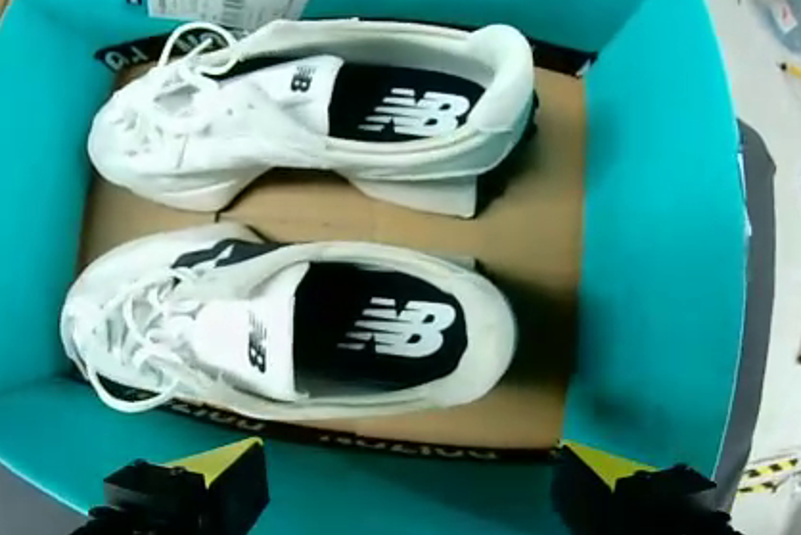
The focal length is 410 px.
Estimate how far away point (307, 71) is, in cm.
16.8
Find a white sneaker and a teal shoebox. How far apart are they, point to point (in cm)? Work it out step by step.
White sneaker: pixel (211, 313), depth ≈ 16.5 cm
Teal shoebox: pixel (368, 524), depth ≈ 15.2 cm
Difference across the image ≈ 11.3 cm
Depth difference = 16.5 - 15.2 = 1.3 cm
Total distance = √(difference across the image² + depth difference²) = √(11.3² + 1.3²) = 11.4 cm
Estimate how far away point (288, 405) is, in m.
0.157
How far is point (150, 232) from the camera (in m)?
0.256
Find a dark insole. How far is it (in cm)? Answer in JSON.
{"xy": [374, 330], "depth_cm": 21.1}
